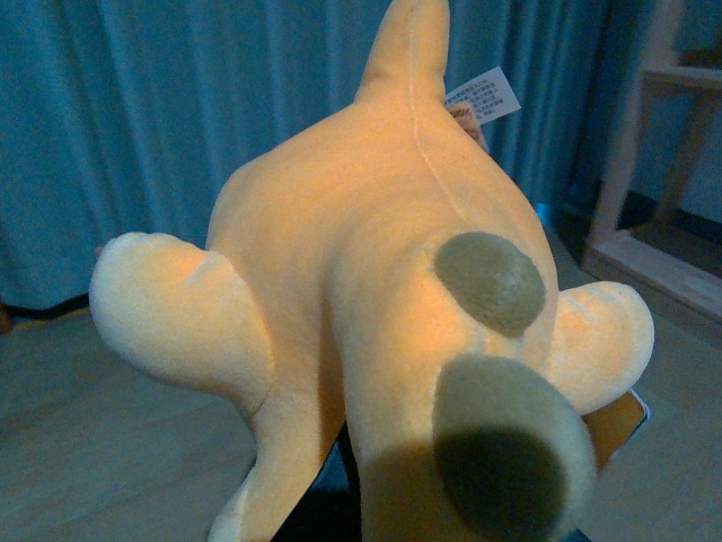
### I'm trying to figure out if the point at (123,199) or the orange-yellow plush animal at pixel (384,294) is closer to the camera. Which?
orange-yellow plush animal at pixel (384,294)

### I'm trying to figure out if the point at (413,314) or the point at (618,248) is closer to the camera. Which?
point at (413,314)

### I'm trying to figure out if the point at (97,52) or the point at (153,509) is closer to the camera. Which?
point at (153,509)

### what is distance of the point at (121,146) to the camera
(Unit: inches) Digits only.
33.4

